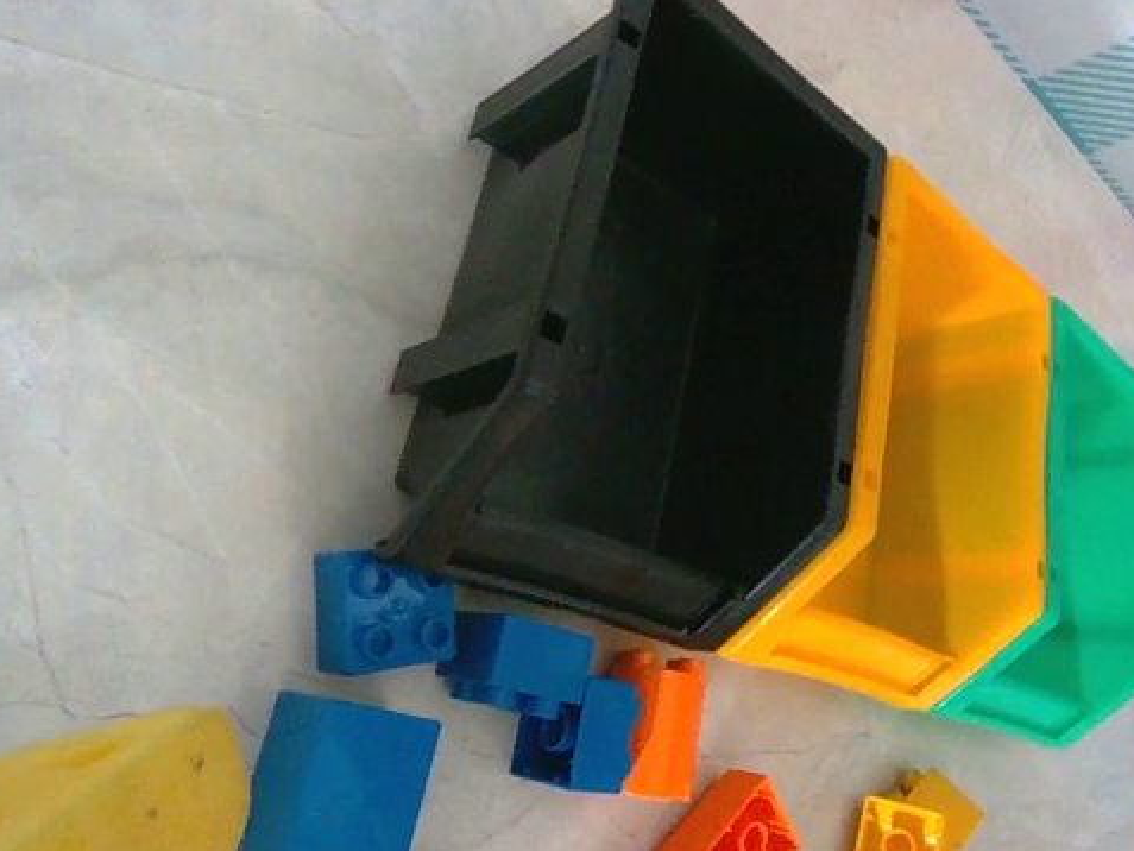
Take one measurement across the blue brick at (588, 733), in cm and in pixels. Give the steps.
True span ≈ 3.5 cm
Edge pixels: (519, 723), (630, 740)
Apparent span = √((630 − 519)² + (740 − 723)²) = 112 px
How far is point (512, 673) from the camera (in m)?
0.253
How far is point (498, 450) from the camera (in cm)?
22.2
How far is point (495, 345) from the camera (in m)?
0.227
